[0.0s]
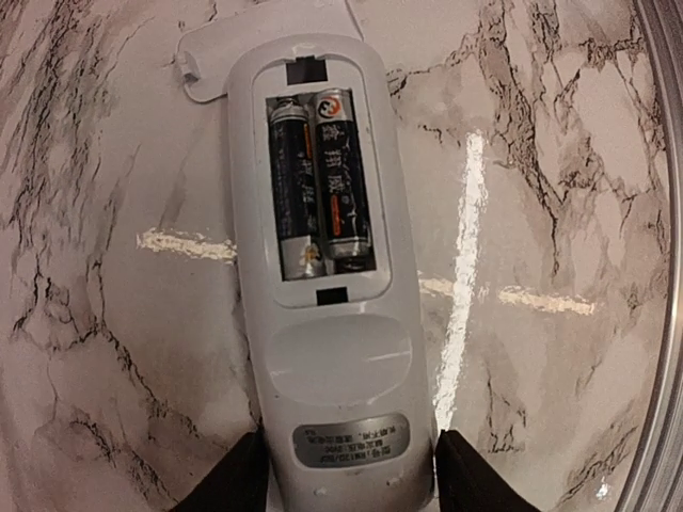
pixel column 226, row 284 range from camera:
0.098 m
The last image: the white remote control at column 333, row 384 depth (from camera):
0.077 m
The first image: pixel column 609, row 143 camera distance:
0.109 m
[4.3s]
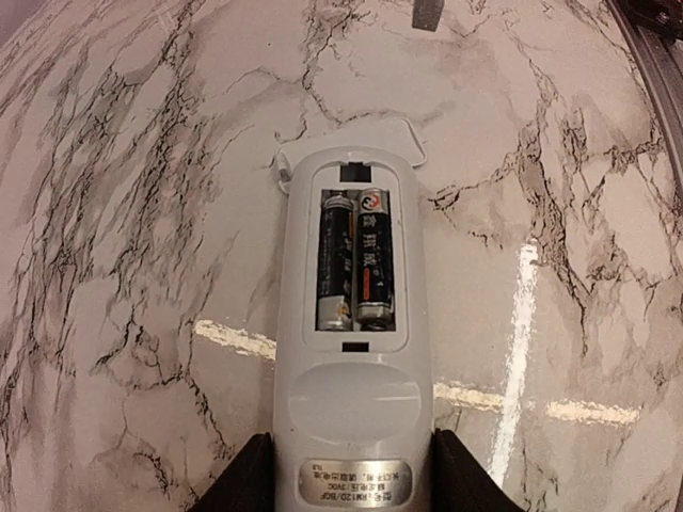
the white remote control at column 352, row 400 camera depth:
0.084 m
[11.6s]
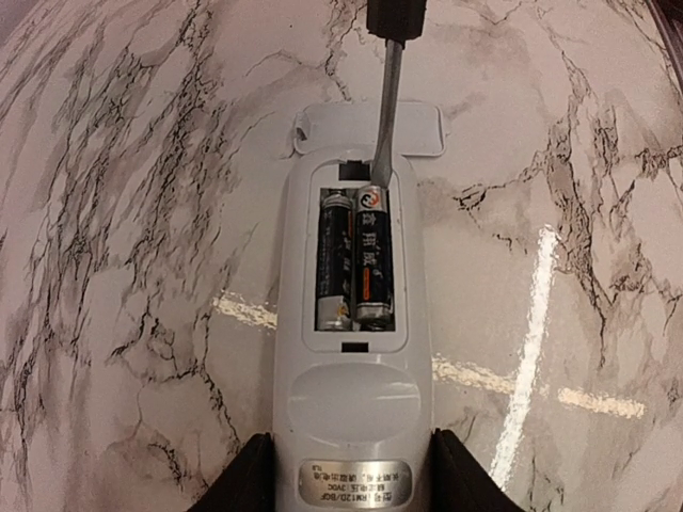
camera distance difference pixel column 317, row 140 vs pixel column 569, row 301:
0.027 m
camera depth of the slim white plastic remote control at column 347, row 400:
0.084 m
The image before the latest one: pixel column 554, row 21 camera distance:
0.179 m
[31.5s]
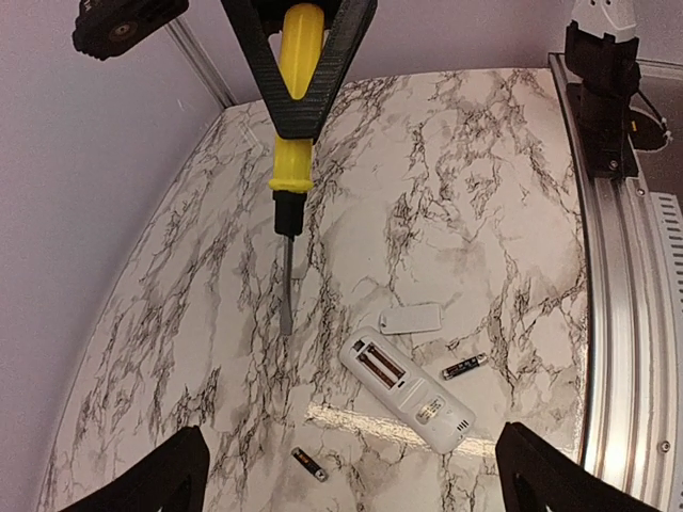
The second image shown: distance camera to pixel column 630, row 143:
0.141 m
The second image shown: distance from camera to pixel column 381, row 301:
0.096 m
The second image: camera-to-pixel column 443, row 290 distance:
0.123 m
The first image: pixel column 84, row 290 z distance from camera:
0.094 m
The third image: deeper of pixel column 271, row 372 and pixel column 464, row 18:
pixel column 464, row 18
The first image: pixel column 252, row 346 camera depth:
0.083 m
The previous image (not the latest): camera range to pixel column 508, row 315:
0.115 m
